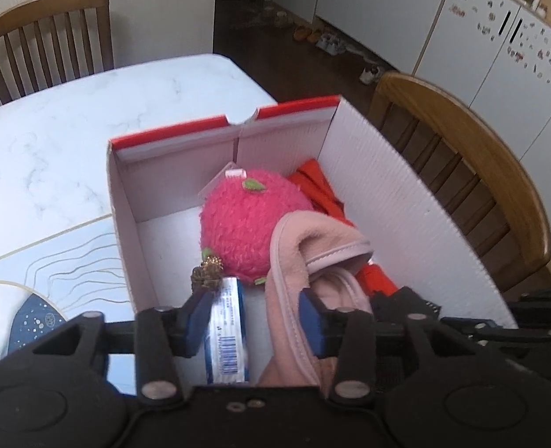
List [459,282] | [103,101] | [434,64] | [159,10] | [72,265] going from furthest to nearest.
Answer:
[434,64]
[159,10]
[103,101]
[72,265]
[459,282]

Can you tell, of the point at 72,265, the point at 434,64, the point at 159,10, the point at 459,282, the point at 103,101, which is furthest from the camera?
the point at 434,64

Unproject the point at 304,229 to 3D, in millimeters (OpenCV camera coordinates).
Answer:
(17, 3, 188)

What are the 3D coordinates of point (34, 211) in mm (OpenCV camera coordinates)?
(-244, -12, 267)

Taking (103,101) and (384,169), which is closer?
(384,169)

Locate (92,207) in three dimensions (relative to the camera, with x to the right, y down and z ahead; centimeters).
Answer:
(-17.7, -1.6, 28.3)

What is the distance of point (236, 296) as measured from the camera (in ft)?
0.669

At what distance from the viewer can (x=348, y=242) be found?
19.4 centimetres

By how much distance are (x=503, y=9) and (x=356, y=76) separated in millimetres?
1070

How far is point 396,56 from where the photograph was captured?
1640mm

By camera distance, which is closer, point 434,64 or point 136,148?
point 136,148

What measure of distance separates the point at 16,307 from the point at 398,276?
334 millimetres

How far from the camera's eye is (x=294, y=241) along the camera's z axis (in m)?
0.184

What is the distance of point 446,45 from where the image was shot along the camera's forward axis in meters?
1.329

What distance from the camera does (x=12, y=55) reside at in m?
0.641

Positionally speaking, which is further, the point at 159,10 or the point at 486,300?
the point at 159,10

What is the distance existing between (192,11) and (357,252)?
3.734 feet

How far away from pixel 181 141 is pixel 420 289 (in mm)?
216

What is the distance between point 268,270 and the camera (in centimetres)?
22.2

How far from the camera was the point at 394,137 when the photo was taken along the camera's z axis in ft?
1.947

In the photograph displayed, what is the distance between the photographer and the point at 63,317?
8.65 inches

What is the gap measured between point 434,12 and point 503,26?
0.398 meters

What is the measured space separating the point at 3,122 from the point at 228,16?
226.1 centimetres
